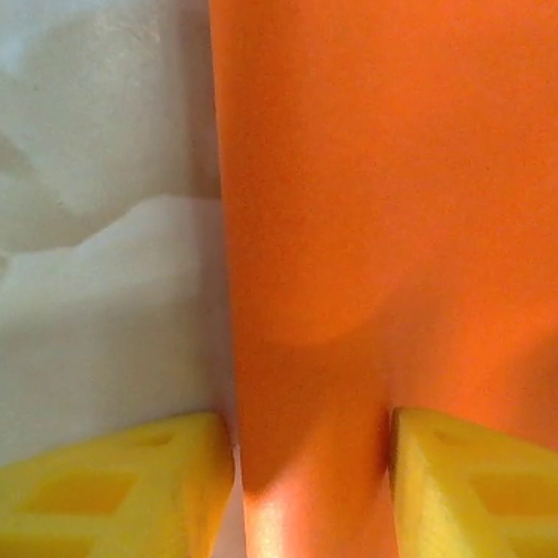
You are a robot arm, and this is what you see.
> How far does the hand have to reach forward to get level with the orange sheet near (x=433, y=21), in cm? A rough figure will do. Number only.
2
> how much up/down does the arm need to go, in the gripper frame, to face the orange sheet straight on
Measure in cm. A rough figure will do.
6 up
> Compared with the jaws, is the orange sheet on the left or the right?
right
